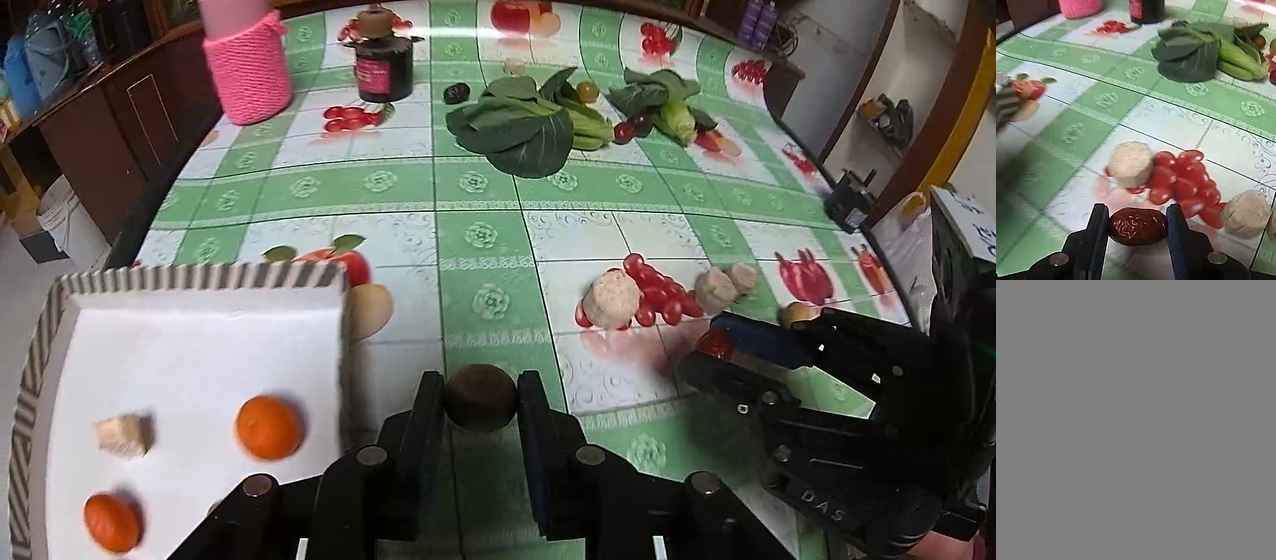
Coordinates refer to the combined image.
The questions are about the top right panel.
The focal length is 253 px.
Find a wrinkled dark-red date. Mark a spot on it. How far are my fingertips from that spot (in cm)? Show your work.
Where the fingertips would meet: pixel (1137, 215), depth ≈ 12.9 cm
Wrinkled dark-red date: pixel (1138, 226), depth ≈ 11.1 cm
Forward = object depth − fingertip depth = 11.1 − 12.9 = -1.8 cm
Right of the fingertips ≈ 0.0 cm
Down from the fingertips ≈ 0.0 cm
Distance = √(forward² + right² + down²) = √((-1.8)² + 0.0² + 0.0²) = 1.8 cm
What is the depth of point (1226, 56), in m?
0.239
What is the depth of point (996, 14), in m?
1.649
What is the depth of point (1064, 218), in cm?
15.8
